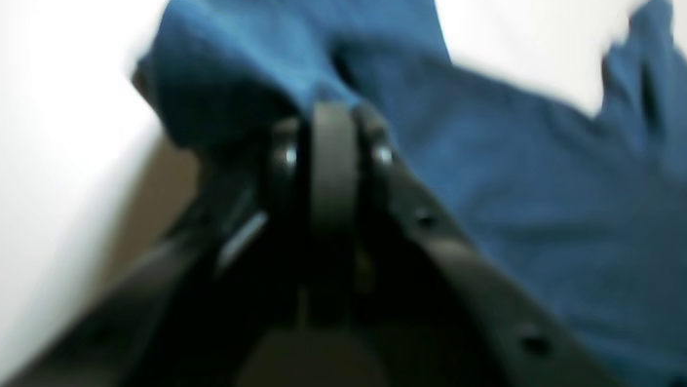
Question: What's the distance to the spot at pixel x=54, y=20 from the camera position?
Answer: Its depth is about 21.5 centimeters.

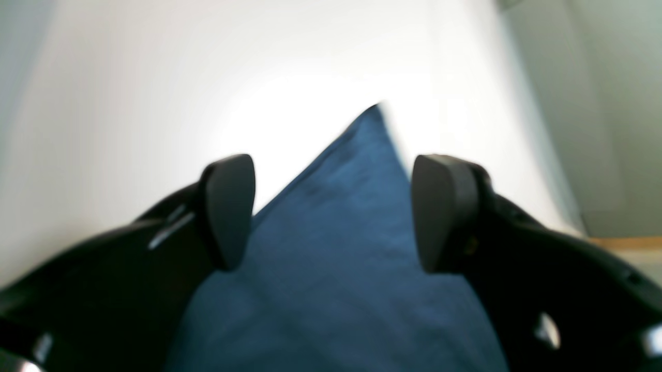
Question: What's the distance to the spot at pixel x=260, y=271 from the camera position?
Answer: Its depth is about 22.1 centimeters.

